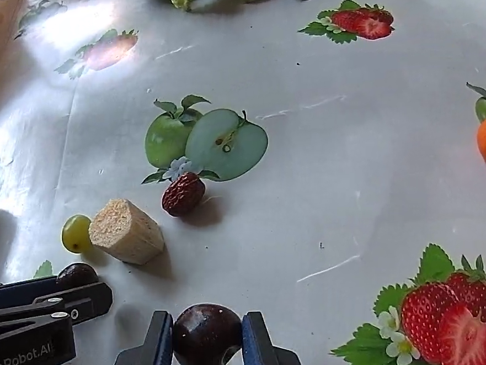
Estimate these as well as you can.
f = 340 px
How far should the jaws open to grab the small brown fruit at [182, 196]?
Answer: 2.9 cm
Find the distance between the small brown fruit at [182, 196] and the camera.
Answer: 20.8 cm
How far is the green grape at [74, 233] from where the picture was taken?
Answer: 21.8 cm
